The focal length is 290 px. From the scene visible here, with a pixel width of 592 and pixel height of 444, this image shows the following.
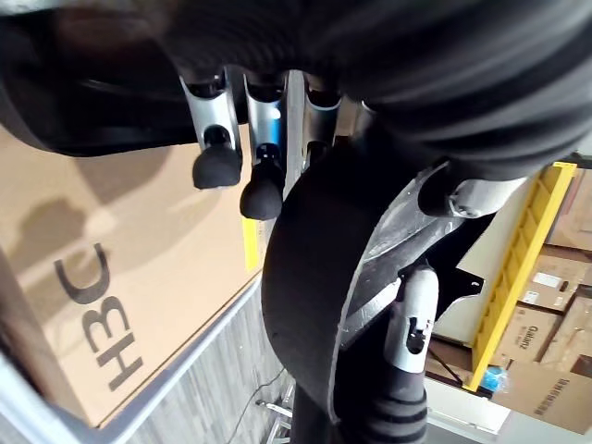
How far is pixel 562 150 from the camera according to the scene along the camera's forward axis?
66mm

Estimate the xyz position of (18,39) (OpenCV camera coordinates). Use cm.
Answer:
(-15.9, -11.3, 15.7)

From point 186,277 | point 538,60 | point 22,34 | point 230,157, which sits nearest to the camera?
point 538,60

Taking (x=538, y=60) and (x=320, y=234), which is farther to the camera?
(x=320, y=234)

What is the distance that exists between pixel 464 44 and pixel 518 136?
27 millimetres

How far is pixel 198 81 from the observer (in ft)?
0.299

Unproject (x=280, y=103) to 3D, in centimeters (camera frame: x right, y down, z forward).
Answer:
(-0.8, -5.1, 10.7)

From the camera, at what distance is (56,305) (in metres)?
0.222

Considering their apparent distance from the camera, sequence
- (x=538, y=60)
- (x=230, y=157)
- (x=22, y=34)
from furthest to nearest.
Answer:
(x=22, y=34), (x=230, y=157), (x=538, y=60)

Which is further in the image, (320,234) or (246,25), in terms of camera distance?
(320,234)

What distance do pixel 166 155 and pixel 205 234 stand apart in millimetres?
107

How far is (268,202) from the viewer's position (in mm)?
113

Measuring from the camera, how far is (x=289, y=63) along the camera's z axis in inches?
2.88

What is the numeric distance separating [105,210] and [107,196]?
11 millimetres

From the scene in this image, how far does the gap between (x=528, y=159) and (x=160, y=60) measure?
0.224 metres

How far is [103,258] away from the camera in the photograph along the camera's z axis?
0.795 ft

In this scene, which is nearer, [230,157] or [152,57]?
[230,157]

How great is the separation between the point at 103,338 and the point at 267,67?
11.05 inches

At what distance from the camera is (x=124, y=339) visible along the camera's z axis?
27.8 centimetres

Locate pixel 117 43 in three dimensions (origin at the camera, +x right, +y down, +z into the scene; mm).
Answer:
(-116, -125, 181)

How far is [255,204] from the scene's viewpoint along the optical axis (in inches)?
4.40

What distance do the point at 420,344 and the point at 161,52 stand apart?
24.8cm

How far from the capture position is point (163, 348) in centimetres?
32.4
